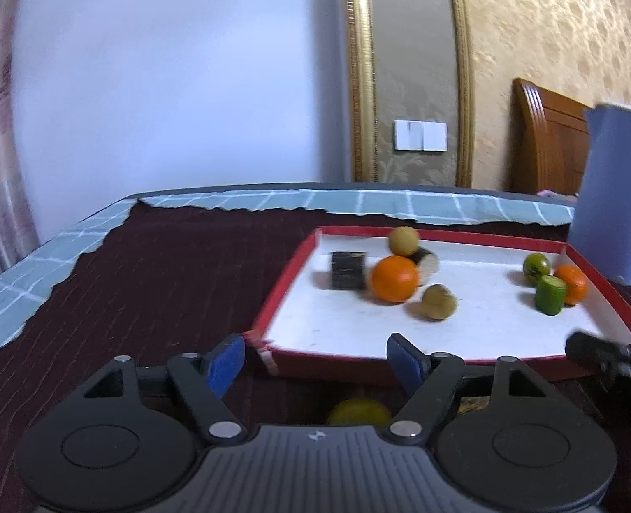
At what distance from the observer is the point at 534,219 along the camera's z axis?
456 millimetres

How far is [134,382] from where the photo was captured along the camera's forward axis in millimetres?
73

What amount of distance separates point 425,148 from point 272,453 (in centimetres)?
94.7

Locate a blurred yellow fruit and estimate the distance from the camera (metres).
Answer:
(358, 410), 0.146 metres

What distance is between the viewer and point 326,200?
0.553m

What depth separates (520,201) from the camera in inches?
20.35

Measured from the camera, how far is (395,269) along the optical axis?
0.258m

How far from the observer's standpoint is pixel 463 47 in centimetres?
72.1

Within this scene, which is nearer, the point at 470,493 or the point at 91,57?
the point at 470,493

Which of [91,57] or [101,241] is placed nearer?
[101,241]

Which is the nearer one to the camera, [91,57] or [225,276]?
[225,276]

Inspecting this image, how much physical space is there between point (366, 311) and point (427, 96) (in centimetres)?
80.8

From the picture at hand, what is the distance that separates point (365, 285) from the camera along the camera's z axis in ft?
0.918

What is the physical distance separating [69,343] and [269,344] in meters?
0.219

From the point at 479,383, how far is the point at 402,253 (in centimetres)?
19.9

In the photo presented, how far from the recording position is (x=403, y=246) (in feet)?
0.890

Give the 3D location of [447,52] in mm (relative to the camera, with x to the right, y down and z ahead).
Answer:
(407, -634, 738)

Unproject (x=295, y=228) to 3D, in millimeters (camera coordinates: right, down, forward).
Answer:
(-29, -40, 432)
